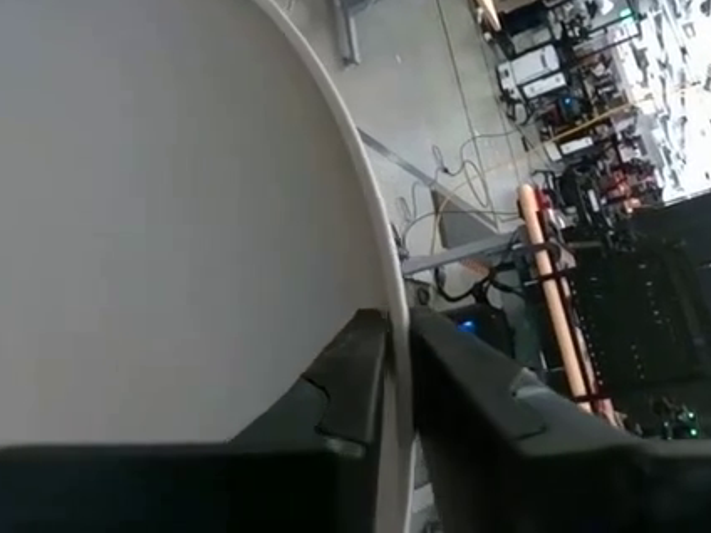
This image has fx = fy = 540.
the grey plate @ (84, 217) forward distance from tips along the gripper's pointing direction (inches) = 2.0
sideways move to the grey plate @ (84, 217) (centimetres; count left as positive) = +8.3
